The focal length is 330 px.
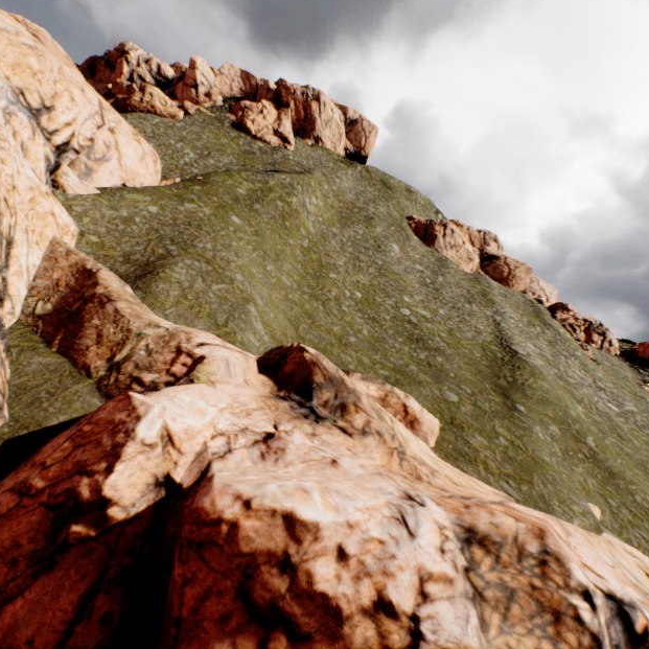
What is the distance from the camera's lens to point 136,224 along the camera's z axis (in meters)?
24.3

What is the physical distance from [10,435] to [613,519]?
3117 cm

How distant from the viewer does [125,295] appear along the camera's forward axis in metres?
17.6

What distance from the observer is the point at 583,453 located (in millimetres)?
25318

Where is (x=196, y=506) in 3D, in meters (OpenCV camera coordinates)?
(-2.89, 4.12, 7.50)

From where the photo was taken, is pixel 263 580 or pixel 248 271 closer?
pixel 263 580

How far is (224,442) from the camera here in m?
11.7

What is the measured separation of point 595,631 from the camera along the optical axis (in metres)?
7.59

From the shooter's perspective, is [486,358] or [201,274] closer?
[201,274]

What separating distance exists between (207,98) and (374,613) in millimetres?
85309

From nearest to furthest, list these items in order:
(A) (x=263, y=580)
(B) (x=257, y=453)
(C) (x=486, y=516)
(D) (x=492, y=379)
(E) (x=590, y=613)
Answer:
(A) (x=263, y=580) → (E) (x=590, y=613) → (C) (x=486, y=516) → (B) (x=257, y=453) → (D) (x=492, y=379)

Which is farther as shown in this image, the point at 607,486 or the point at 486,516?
the point at 607,486

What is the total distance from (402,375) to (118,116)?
3247cm

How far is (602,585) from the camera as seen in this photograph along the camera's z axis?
28.6 ft

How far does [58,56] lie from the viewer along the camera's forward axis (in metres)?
24.2

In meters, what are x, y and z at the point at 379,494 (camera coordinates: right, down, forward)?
(1.61, 4.97, 9.74)

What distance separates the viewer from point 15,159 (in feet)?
53.9

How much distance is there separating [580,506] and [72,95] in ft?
137

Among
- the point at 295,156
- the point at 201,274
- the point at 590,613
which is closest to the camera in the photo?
the point at 590,613

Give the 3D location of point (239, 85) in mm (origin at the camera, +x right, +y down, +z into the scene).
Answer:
(-18793, -53029, 74345)

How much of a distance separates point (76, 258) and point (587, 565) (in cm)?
2515

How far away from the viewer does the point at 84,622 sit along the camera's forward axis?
7.22 meters

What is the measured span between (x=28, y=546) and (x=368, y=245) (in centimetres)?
4537
